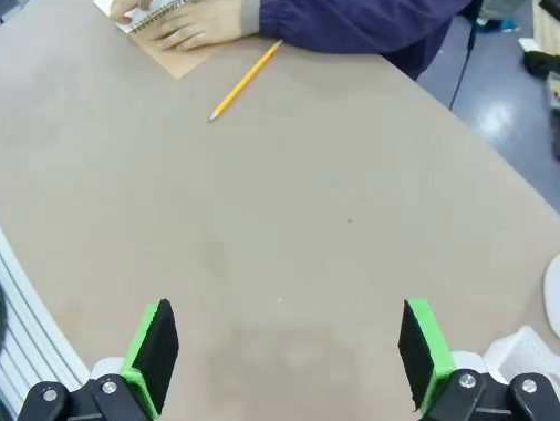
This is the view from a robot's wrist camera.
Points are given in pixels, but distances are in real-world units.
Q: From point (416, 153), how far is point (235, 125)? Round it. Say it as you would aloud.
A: Twenty-five centimetres
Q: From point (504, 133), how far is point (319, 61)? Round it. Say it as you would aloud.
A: One hundred thirty-seven centimetres
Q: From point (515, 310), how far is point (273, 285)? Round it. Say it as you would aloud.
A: Thirty-two centimetres
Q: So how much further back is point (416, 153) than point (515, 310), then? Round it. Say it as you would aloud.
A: Seven centimetres
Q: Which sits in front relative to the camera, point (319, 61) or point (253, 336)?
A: Point (253, 336)
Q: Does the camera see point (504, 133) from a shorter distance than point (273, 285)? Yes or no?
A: No
